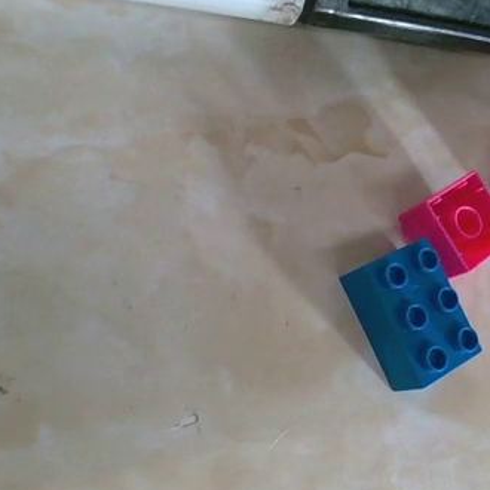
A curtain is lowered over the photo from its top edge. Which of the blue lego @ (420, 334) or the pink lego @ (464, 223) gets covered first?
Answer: the pink lego
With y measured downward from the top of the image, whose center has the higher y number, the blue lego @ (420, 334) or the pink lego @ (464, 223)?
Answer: the blue lego
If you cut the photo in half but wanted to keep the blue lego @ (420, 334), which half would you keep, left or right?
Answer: right
